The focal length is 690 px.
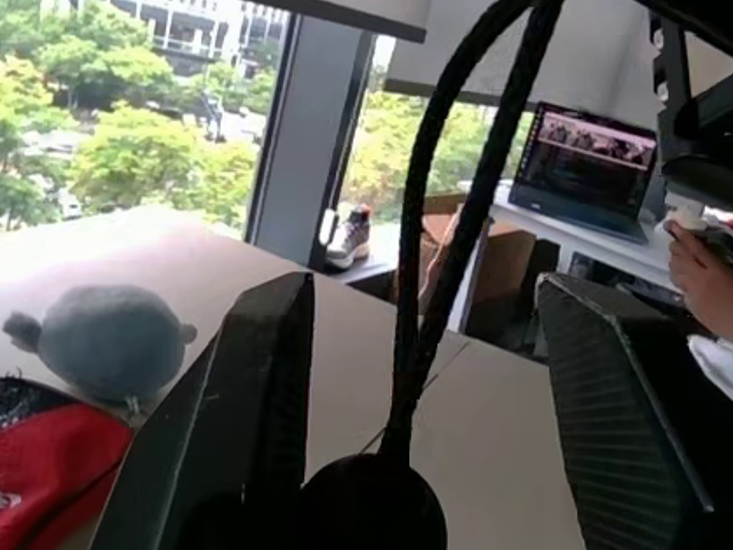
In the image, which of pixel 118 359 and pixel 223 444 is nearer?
pixel 223 444

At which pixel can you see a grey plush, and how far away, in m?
(100, 338), 0.387 m

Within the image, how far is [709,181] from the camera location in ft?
0.40

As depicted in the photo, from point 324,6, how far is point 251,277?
472 millimetres

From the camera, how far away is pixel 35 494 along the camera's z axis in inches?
11.63

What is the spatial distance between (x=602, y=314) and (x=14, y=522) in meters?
0.28

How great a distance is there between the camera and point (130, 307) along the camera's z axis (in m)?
0.39

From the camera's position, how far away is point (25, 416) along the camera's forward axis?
0.33 m

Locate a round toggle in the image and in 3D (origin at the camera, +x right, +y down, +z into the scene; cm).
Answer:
(375, 519), at (0.1, 2.8, 8.2)

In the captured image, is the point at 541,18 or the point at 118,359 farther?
the point at 118,359

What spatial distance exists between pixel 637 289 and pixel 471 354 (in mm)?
541

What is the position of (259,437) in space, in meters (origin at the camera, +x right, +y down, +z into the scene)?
(-0.010, 0.015, 0.066)

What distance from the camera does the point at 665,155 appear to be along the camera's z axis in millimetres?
121

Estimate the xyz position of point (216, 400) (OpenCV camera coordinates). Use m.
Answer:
(-0.015, 0.013, 0.070)

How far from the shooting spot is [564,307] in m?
0.11

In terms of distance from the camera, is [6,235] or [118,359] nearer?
[118,359]

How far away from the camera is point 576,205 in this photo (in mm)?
1029

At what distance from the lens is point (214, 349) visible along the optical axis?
0.08 m

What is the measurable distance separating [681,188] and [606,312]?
0.178ft
